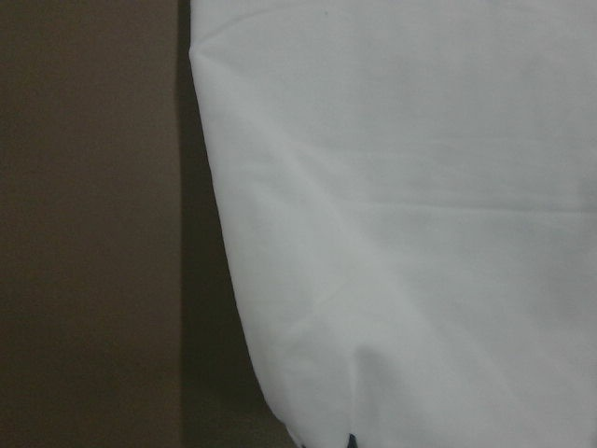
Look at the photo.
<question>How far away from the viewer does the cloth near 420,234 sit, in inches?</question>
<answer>8.7 in</answer>
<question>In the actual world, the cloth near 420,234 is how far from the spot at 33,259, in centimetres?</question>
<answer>17.3 cm</answer>
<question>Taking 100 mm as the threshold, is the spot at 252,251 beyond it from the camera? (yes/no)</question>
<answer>Yes</answer>
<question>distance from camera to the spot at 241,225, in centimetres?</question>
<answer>19.2 cm</answer>
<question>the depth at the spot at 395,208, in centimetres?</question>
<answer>21.9 cm</answer>
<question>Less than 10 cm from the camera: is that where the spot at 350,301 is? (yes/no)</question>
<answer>No</answer>
